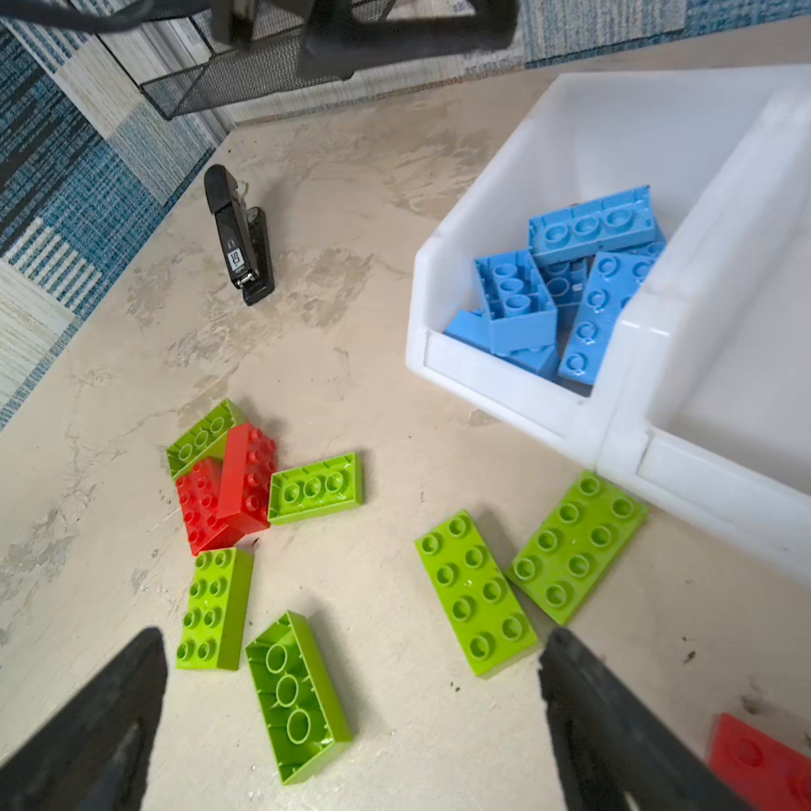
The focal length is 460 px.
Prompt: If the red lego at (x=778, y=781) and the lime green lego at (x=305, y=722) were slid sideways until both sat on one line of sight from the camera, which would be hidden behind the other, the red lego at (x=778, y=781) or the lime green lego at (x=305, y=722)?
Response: the lime green lego

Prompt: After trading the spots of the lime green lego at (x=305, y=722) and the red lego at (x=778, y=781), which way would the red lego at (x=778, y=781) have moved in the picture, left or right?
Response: left

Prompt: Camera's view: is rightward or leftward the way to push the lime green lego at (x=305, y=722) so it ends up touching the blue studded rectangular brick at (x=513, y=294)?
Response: rightward

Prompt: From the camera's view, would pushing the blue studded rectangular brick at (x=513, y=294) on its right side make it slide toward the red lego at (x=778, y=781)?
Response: no

